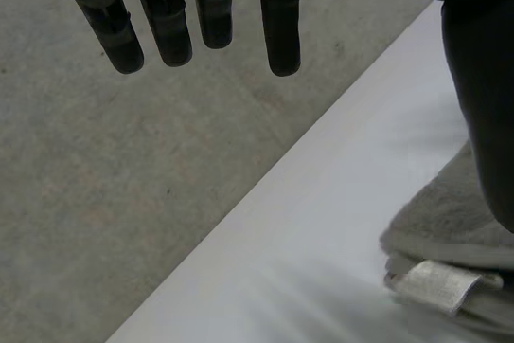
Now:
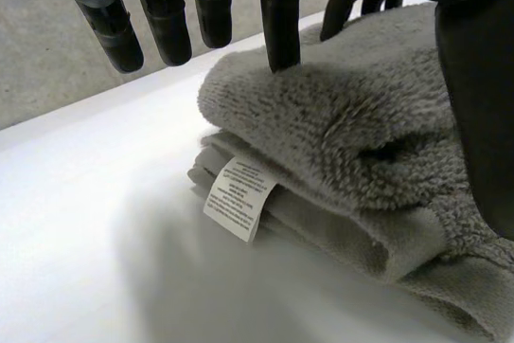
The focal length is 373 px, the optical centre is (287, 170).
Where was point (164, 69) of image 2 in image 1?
[319, 120]
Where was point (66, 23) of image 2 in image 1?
[236, 114]
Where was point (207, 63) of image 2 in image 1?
[362, 99]
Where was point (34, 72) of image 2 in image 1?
[226, 166]
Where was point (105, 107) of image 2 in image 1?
[301, 172]
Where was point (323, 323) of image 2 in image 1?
out of view
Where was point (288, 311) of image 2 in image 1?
out of view
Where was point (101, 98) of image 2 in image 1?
[284, 166]
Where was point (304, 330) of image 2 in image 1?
out of view
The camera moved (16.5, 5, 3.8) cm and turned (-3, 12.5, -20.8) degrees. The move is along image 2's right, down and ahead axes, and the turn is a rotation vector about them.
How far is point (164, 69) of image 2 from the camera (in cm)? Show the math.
Match in image 1: (319, 120)
Lens distortion: small
With the camera's turn undone = (319, 120) rotated by (3, -12.5, 20.8) degrees = (258, 100)
Disparity in x = 258 - 164 = 94 px
Pixels from centre = 258 - 287 = -29 px
Depth = (focal length * move right - pixels from centre * move ahead) / disparity = (373 * 16.5 - (-29) * 3.8) / 94 = (6154.5 - (-110.2)) / 94 = 6264.7 / 94 = 66.6 cm
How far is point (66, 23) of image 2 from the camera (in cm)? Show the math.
Match in image 1: (236, 114)
Lens distortion: small
With the camera's turn undone = (236, 114) rotated by (3, -12.5, 20.8) degrees = (179, 60)
Disparity in x = 179 - 66 = 113 px
Pixels from centre = 179 - 287 = -108 px
Depth = (focal length * move right - pixels from centre * move ahead) / disparity = (373 * 16.5 - (-108) * 3.8) / 113 = (6154.5 - (-410.4)) / 113 = 6564.9 / 113 = 58.1 cm
